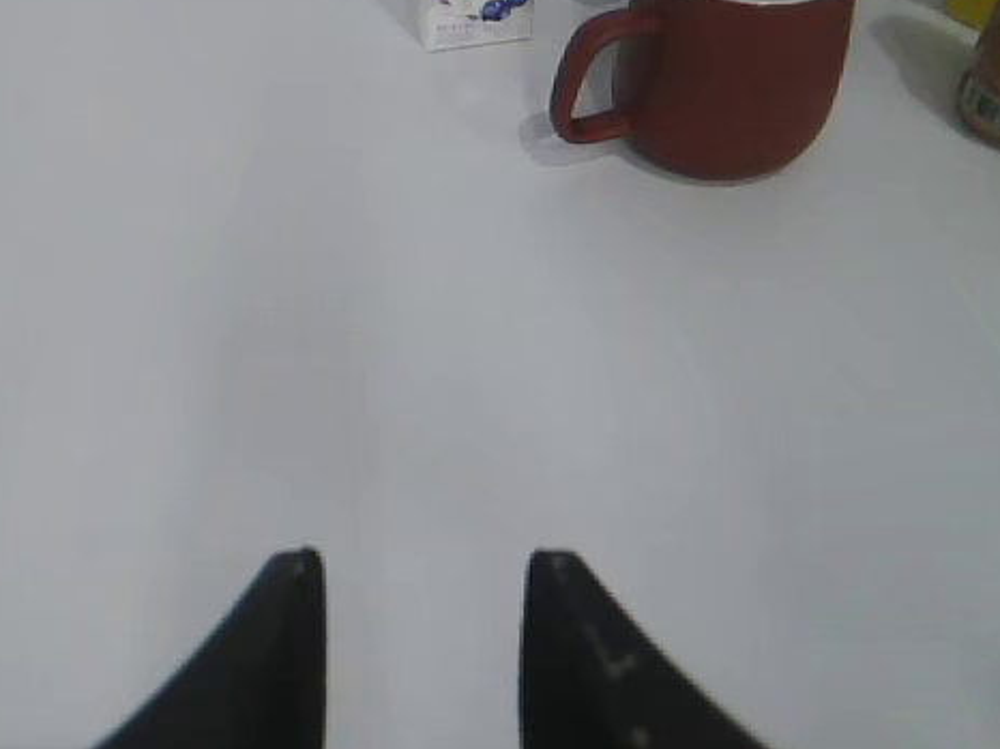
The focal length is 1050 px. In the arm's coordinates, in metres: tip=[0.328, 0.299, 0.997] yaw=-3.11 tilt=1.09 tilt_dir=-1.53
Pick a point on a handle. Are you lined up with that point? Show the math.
Handle: at (623, 24)
Spot straight below the gripper: below the picture
Error right in the picture ≈ 0.080 m
Error up in the picture ≈ 0.306 m
Picture right, in the arm's axes = (cos(yaw), sin(yaw)) = (cos(-3.11), sin(-3.11)) = (-1.000, -0.032)
Picture up, in the arm's axes = (-sin(yaw), cos(yaw)) = (0.032, -1.000)
Move = error right × picture right + error up × picture up = 0.080 × (-1.000, -0.032) + 0.306 × (0.032, -1.000) = (-0.070, -0.309) m
Goal = tip + move = (0.328, 0.299) + (-0.070, -0.309) = (0.258, -0.010) m
Distance to move = √((-0.070)² + (-0.309)²) = 0.317 m
Lined up (within 0.02 m)? 0.317 ≥ 0.02, so no
